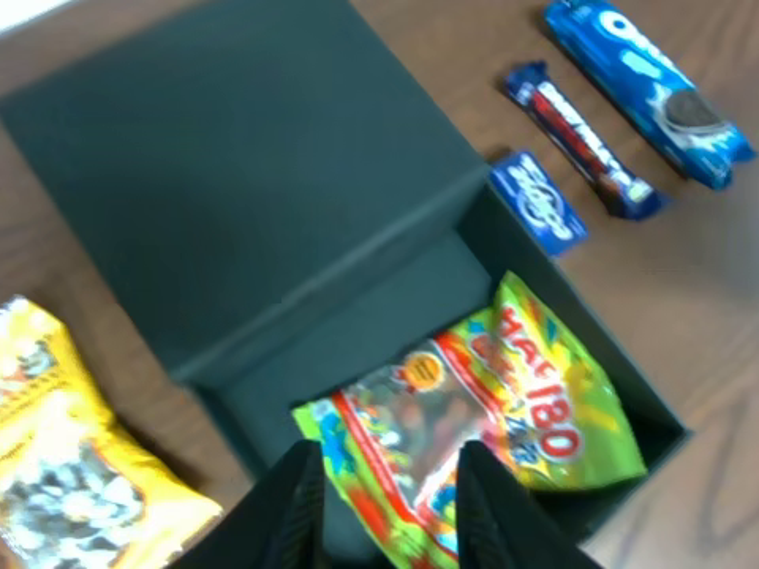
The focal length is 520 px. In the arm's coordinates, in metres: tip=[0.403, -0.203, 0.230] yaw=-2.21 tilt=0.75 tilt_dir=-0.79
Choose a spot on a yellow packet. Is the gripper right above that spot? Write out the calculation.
Yellow packet: pixel (5, 448)
Spot straight below the gripper: (331, 445)
Error right in the image ≈ -0.163 m
Error up in the image ≈ -0.003 m
Image right, in the arm's axes = (cos(yaw), sin(yaw)) = (cos(-2.21), sin(-2.21)) = (-0.597, -0.803)
Image up, in the arm's axes = (-sin(yaw), cos(yaw)) = (0.803, -0.597)
Move = error right × image right + error up × image up = -0.163 × (-0.597, -0.803) + (-0.003) × (0.803, -0.597) = (0.095, 0.133) m
Goal = tip + move = (0.403, -0.203) + (0.095, 0.133) = (0.498, -0.070) m
Length of the move = √(0.095² + 0.133²) = 0.163 m
Lined up (within 0.02 m)? 0.163 ≥ 0.02, so no
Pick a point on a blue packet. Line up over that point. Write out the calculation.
Blue packet: pixel (701, 141)
Spot straight below the gripper: (331, 445)
Error right in the image ≈ 0.258 m
Error up in the image ≈ 0.214 m
Image right, in the arm's axes = (cos(yaw), sin(yaw)) = (cos(-2.21), sin(-2.21)) = (-0.597, -0.803)
Image up, in the arm's axes = (-sin(yaw), cos(yaw)) = (0.803, -0.597)
Move = error right × image right + error up × image up = 0.258 × (-0.597, -0.803) + 0.214 × (0.803, -0.597) = (0.018, -0.335) m
Goal = tip + move = (0.403, -0.203) + (0.018, -0.335) = (0.421, -0.538) m
Length of the move = √(0.018² + (-0.335)²) = 0.335 m
Lined up before moving (within 0.02 m)? 0.335 ≥ 0.02, so no
